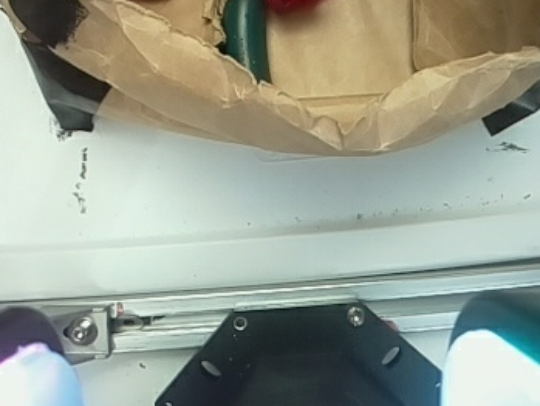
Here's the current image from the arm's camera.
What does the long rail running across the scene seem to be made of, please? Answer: It seems to be made of a silvery metal, possibly aluminum.
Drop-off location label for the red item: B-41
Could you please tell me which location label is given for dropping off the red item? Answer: B-41
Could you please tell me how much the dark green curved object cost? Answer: I can't tell its price from the photo.
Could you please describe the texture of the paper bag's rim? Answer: Crinkled and uneven
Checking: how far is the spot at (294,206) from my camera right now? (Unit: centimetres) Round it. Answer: 27
